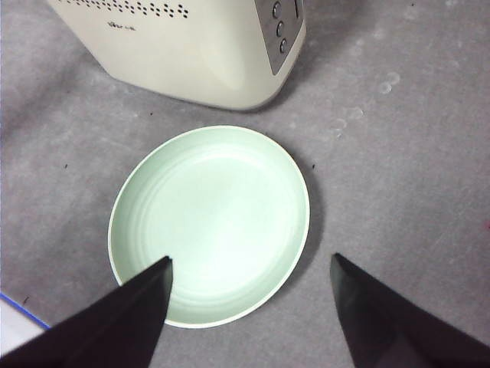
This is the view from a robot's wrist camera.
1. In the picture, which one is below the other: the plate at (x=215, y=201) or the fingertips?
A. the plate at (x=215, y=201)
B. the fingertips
B
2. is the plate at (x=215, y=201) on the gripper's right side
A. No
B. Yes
A
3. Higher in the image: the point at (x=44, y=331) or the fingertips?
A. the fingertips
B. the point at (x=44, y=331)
A
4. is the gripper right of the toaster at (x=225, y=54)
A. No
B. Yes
B
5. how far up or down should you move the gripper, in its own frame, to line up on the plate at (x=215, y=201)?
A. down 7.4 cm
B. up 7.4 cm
A
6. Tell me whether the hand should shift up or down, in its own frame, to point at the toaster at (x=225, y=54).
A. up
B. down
A
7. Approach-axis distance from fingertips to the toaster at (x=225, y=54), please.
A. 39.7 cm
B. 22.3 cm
B
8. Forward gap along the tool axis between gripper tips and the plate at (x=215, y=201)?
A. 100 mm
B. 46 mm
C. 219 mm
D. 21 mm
C
